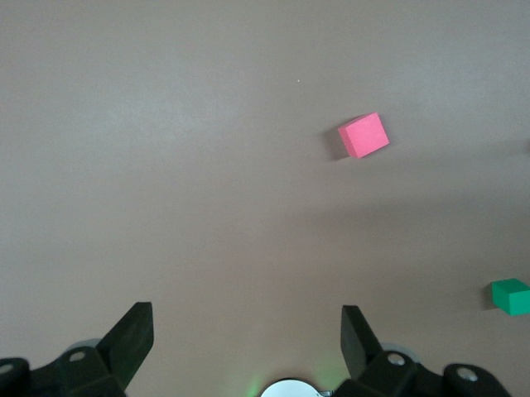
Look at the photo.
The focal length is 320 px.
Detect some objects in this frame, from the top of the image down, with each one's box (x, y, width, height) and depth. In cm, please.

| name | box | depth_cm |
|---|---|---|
| pink cube | [338, 112, 51, 46] | 54.8 |
| green cube | [491, 279, 39, 37] | 61.9 |

